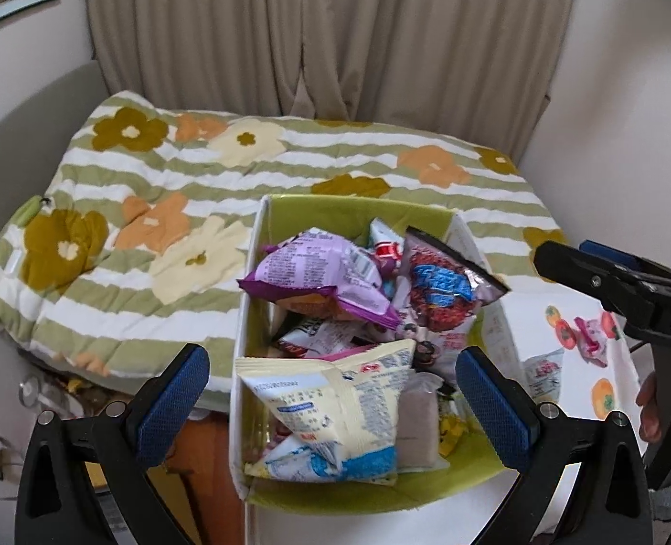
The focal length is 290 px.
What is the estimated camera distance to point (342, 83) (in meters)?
1.042

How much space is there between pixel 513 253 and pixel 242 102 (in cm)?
124.7

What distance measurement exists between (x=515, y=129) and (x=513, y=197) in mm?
528

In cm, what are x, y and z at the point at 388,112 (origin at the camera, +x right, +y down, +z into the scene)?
(23.8, -71.3, 115.9)

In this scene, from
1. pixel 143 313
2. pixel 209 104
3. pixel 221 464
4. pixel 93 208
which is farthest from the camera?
pixel 209 104

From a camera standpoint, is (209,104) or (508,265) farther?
(209,104)

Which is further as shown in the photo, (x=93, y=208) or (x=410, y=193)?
(x=410, y=193)

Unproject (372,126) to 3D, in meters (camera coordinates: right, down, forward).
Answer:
(0.148, -0.576, 1.060)

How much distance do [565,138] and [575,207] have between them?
1.034 feet

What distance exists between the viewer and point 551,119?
948 millimetres

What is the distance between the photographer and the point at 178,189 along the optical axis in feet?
2.446

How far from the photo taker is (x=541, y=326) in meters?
0.400

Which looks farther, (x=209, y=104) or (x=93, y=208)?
(x=209, y=104)

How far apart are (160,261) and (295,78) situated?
91.2cm

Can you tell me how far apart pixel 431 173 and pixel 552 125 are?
0.738 m

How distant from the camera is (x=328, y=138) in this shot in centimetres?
99.9

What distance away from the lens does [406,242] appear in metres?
0.280

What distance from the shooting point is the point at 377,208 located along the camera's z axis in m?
0.346

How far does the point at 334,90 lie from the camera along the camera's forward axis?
3.394ft

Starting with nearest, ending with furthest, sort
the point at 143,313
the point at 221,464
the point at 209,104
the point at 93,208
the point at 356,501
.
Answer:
the point at 356,501 < the point at 143,313 < the point at 93,208 < the point at 221,464 < the point at 209,104

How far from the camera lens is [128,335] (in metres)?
0.465

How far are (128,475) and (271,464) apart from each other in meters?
0.131

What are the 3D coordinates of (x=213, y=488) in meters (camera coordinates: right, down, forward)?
(-0.373, 0.670, 0.667)
